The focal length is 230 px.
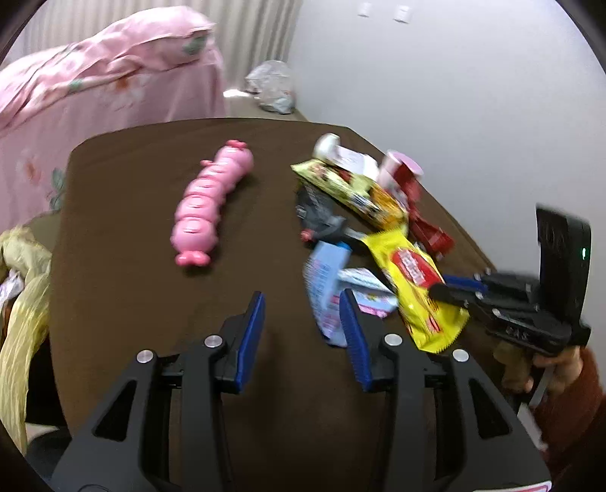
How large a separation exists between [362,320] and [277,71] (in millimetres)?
1891

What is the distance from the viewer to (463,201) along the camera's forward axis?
638 millimetres

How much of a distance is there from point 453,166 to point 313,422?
2.731 feet

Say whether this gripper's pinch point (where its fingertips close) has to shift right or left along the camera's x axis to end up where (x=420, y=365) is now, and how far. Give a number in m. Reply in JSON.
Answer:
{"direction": "right", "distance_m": 0.039}

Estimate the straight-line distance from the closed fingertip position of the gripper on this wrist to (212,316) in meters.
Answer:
0.057

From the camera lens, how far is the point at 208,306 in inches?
5.47

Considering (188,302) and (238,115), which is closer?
(188,302)

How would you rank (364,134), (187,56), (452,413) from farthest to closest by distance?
(364,134)
(187,56)
(452,413)

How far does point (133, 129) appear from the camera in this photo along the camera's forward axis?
0.255m

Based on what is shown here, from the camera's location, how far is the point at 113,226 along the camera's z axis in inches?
5.89

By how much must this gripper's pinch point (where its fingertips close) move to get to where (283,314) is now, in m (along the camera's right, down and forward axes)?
(-0.011, 0.015, 0.022)

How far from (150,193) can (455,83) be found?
0.899 metres

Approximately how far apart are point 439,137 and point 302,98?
1.197 m

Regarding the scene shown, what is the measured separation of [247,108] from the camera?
61.78 inches

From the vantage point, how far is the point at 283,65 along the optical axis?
4.631ft

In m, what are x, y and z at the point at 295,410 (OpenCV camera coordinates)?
(-0.003, 0.099, 0.110)

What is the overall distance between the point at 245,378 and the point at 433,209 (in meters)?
0.380

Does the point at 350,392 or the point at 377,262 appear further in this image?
the point at 377,262

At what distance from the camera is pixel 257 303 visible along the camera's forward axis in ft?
0.341

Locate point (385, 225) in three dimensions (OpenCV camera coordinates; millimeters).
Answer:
(88, -17, 230)

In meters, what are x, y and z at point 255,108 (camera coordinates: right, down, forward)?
(-0.352, -1.036, 1.588)

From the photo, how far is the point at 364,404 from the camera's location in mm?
122

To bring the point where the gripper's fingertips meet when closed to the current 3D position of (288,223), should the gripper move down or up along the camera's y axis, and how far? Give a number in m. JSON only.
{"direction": "up", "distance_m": 0.051}

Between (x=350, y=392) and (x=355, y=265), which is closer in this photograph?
(x=350, y=392)

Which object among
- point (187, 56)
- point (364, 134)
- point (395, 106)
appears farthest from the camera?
point (364, 134)

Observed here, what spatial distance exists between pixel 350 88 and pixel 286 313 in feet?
4.174

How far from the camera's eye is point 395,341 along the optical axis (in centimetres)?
7.3
